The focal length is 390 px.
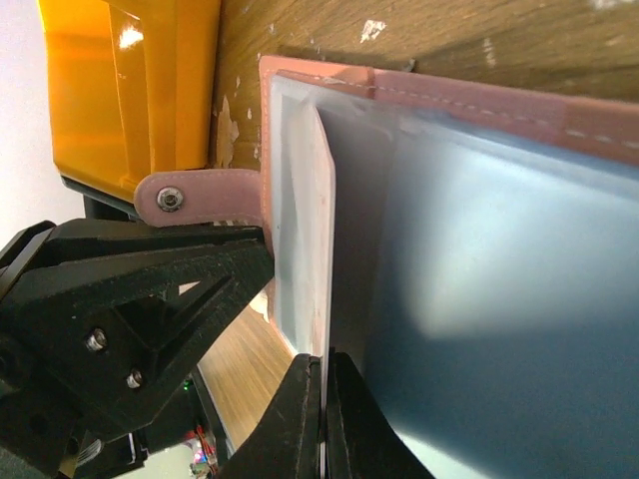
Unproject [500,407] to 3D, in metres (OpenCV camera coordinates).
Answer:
(0.031, 0.029, 0.067)

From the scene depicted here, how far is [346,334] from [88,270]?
0.276 feet

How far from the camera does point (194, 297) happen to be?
0.503ft

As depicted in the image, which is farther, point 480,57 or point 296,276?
point 296,276

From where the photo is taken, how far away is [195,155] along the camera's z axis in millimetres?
214

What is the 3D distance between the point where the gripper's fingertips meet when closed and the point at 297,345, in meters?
0.043

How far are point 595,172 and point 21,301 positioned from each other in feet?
0.449

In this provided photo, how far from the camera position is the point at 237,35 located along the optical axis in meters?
0.158

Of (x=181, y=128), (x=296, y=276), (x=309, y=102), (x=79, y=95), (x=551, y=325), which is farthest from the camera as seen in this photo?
(x=79, y=95)

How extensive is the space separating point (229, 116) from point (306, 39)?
0.280ft

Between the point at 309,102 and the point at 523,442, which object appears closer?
the point at 523,442

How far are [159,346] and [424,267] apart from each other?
4.56 inches

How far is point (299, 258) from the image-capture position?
0.123 m

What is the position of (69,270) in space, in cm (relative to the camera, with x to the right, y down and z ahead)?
(-8.0, 0.9, 12.3)

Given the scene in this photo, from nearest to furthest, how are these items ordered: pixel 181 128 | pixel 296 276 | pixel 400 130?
pixel 400 130 < pixel 296 276 < pixel 181 128

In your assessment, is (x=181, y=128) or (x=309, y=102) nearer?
(x=309, y=102)

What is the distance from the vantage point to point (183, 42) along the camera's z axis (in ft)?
0.512

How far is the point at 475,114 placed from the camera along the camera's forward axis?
0.062 meters

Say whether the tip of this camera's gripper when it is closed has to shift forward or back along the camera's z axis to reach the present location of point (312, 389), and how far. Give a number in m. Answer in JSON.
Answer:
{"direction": "back", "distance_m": 0.020}

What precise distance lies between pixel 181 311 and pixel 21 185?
57.5 centimetres

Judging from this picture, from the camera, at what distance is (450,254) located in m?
0.070

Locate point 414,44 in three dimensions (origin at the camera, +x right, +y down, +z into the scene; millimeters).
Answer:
(17, -37, 72)

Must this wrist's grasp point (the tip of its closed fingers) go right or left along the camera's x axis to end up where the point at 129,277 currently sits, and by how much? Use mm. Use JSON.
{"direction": "left", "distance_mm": 61}

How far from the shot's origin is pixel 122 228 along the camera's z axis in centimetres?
15.1

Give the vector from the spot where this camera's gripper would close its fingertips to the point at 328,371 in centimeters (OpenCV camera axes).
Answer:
(0.1, -0.4, -1.0)

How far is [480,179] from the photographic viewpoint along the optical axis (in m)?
0.062

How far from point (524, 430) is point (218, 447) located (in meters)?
0.369
